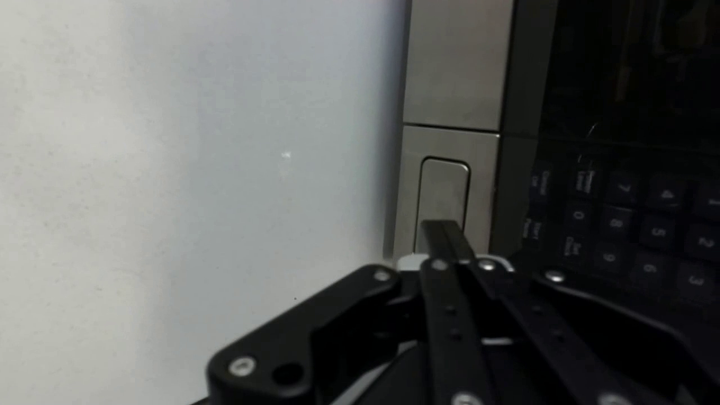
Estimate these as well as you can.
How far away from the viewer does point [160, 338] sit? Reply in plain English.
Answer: The estimated depth of point [160, 338] from the camera is 19.1 cm.
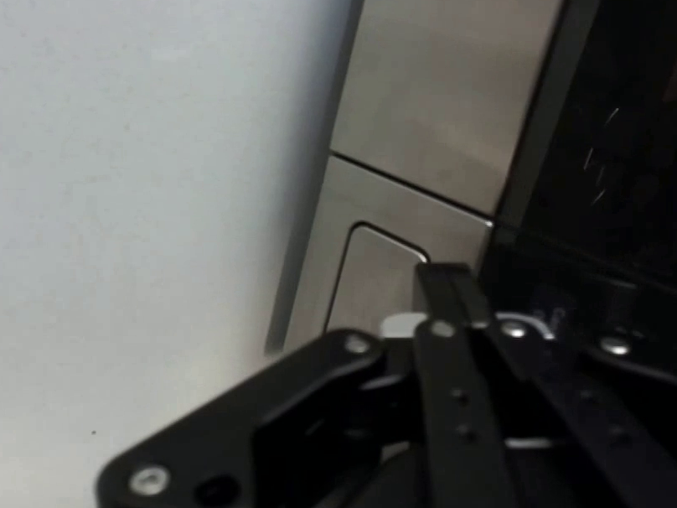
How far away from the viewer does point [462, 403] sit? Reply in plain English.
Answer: The estimated depth of point [462, 403] from the camera is 9.7 cm.
